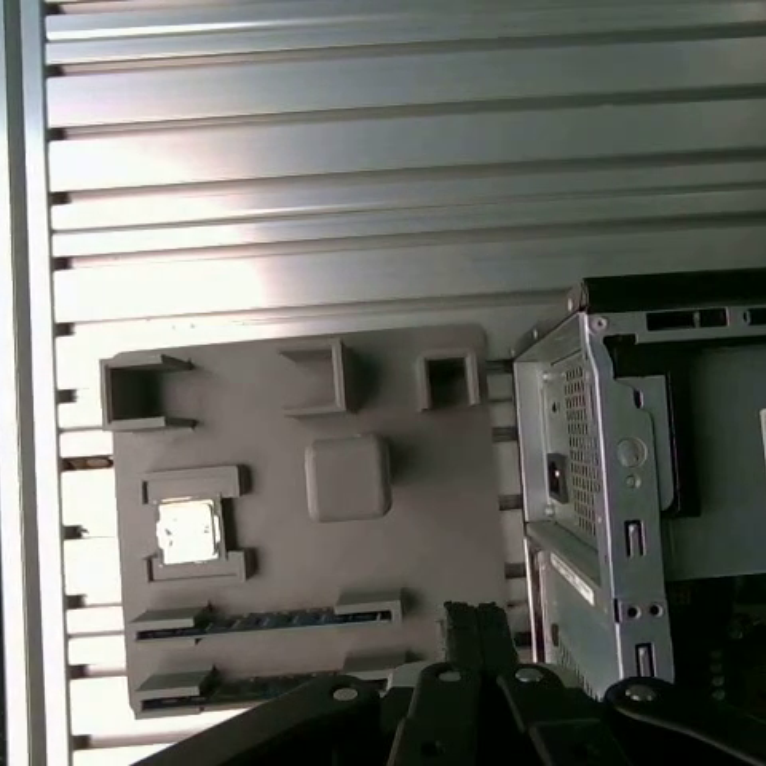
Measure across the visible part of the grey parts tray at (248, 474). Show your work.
Actual size ~ 21.7 cm
Edge pixels: (119, 535), (496, 499)
Size in the image = sqrt((496 - 119)**2 + (535 - 499)**2) = 379 px
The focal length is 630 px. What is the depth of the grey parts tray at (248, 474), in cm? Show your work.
Distance = focal length * actual size / size in the image = 630 * 21.7 / 379 = 36.1 cm
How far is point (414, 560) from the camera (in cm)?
36.2
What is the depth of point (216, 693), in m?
0.343
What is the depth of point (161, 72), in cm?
38.3
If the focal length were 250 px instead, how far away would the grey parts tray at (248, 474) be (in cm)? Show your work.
Distance = focal length * actual size / size in the image = 250 * 21.7 / 379 = 14.3 cm
